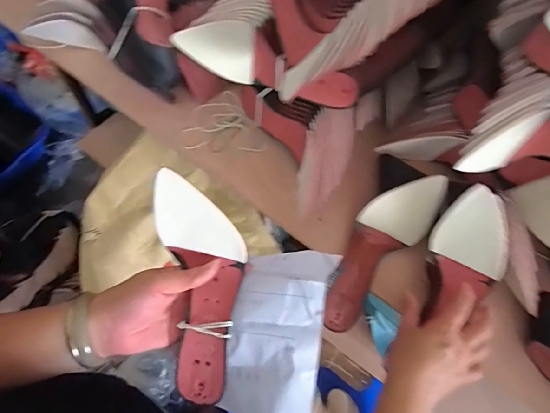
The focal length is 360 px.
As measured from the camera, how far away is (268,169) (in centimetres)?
58.2

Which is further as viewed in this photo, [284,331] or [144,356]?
[144,356]

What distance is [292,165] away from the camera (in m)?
0.579

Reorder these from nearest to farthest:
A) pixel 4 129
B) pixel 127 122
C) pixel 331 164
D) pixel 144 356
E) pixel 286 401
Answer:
pixel 286 401, pixel 331 164, pixel 144 356, pixel 127 122, pixel 4 129

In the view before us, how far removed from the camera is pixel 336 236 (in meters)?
0.591

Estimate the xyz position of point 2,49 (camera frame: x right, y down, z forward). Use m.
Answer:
(-1.208, -0.695, 1.615)

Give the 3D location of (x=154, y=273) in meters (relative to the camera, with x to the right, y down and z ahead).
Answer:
(-0.118, 0.066, 0.354)

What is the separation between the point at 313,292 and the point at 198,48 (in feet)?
1.254

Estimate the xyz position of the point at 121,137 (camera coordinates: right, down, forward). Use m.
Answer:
(-0.504, -0.226, 1.195)

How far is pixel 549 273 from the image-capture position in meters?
0.528

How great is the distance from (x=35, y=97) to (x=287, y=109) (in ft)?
4.431

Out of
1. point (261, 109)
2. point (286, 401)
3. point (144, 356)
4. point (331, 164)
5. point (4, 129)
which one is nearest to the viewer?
point (286, 401)

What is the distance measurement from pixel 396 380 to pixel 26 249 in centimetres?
105.8

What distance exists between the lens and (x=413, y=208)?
1.624ft

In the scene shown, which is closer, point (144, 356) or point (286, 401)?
point (286, 401)

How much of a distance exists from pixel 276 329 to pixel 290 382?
0.051m

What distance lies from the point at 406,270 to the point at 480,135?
0.208 metres

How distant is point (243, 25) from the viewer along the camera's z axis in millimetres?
505

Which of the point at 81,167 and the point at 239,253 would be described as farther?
the point at 81,167

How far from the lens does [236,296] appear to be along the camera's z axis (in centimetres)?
36.4

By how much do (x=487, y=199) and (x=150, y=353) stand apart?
0.941 metres

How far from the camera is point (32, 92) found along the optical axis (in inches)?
57.96

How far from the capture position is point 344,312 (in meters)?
0.493
